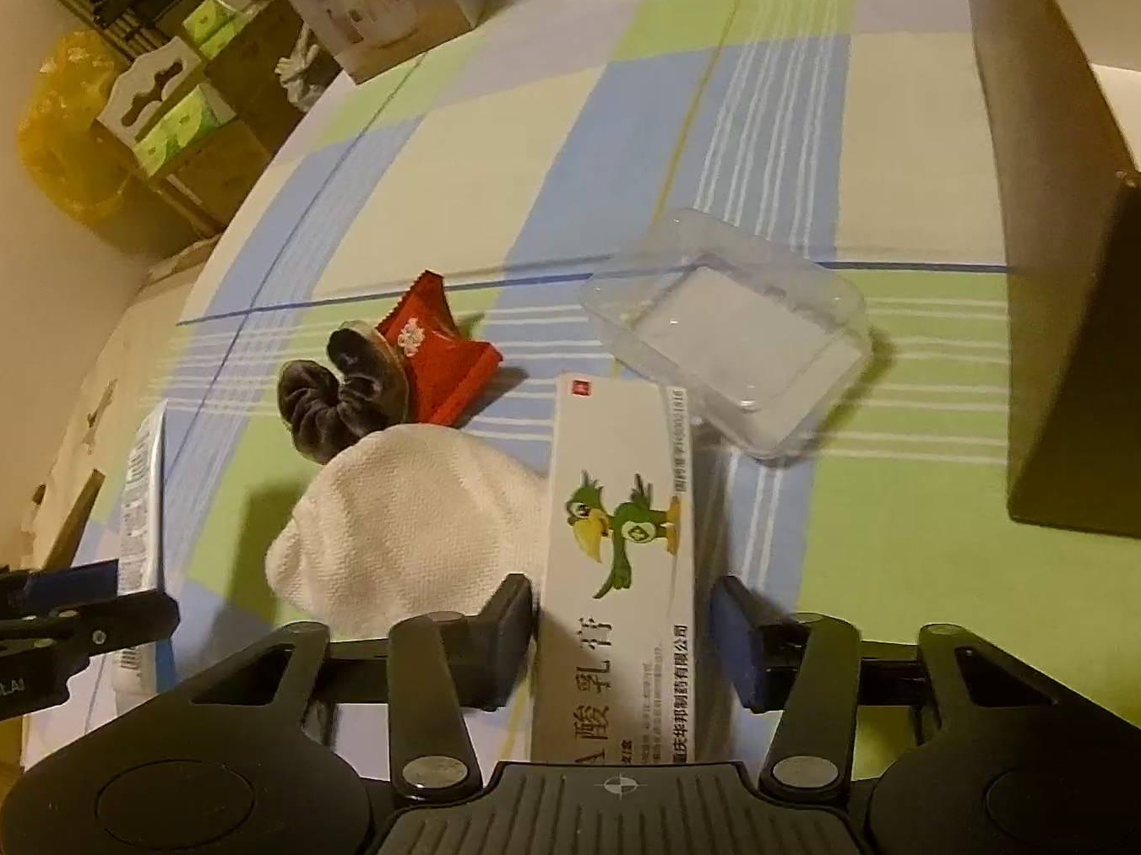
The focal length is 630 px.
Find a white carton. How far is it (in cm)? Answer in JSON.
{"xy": [613, 641], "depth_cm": 14.4}
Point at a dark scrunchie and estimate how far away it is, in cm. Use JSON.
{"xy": [327, 413], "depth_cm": 23.2}
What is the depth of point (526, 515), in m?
0.183
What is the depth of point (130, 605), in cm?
16.4
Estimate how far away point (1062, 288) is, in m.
0.092
